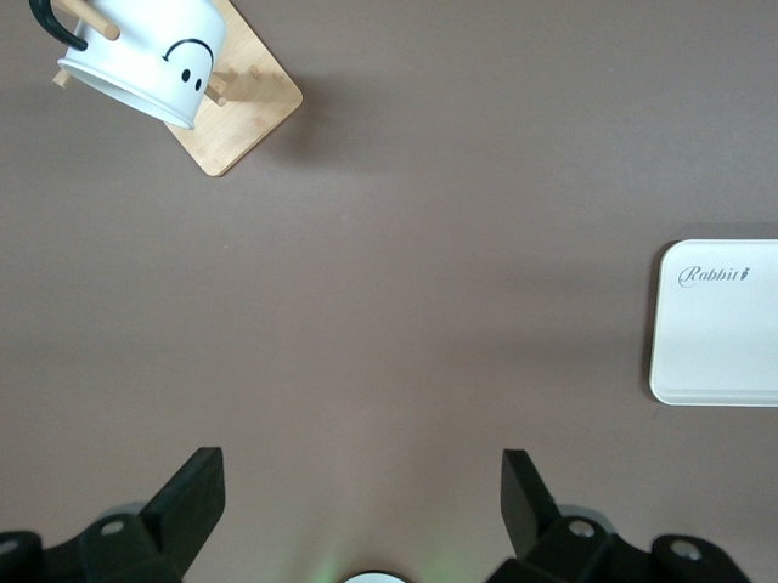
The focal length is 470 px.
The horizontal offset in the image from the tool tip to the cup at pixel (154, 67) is 15.6 centimeters to the left.
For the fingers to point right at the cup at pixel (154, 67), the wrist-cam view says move up.
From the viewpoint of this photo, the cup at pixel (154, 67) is 32.5 centimeters away.
